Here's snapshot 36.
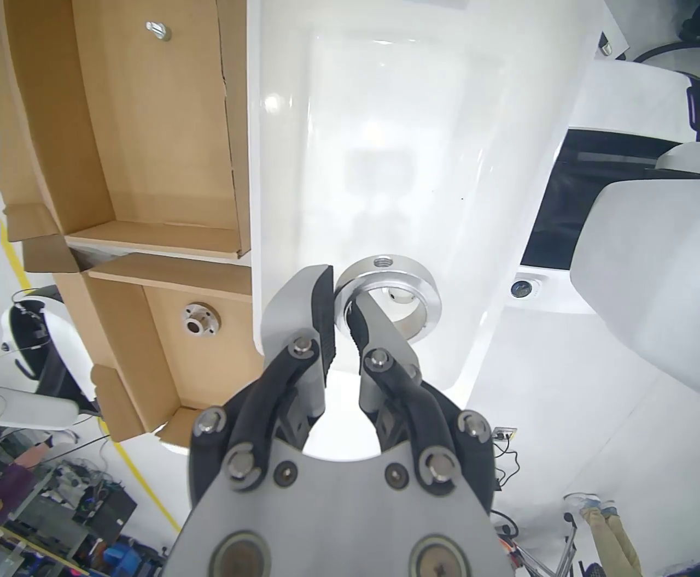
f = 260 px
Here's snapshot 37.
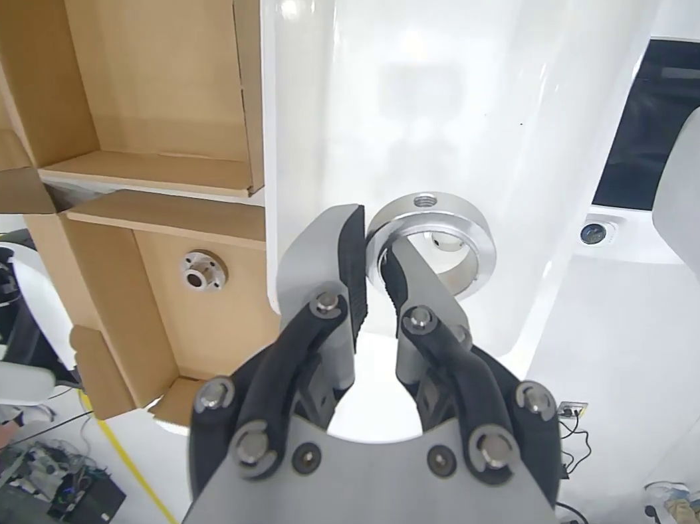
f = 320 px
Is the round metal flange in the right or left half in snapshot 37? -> Left
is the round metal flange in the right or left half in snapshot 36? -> Left
